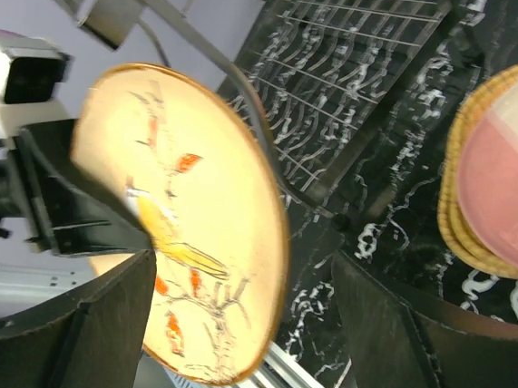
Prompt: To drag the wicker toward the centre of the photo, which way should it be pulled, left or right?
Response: left

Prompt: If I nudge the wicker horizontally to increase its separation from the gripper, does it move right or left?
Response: right

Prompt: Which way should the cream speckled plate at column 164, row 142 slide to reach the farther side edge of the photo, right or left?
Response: right

